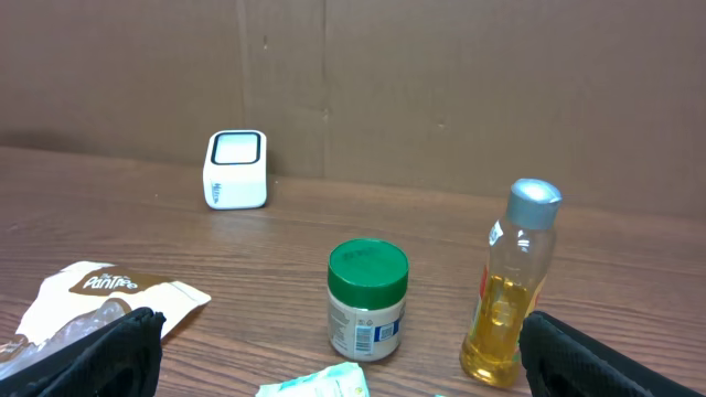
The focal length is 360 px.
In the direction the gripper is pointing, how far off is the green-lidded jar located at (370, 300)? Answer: 14.0 centimetres
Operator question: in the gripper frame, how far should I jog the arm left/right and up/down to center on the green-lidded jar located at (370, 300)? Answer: right: 1.4 centimetres and down: 11.0 centimetres
